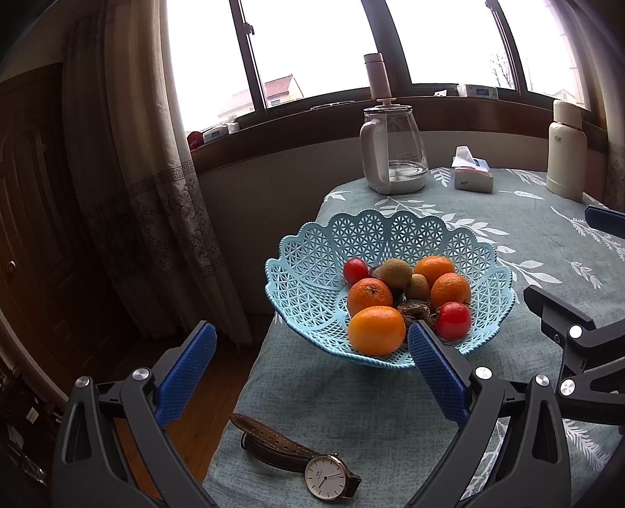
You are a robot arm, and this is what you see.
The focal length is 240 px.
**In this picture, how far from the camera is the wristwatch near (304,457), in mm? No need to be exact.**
about 109 mm

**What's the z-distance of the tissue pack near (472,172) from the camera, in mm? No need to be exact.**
about 402 mm

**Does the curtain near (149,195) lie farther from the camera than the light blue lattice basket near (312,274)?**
yes

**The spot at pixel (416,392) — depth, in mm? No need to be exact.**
about 139 mm

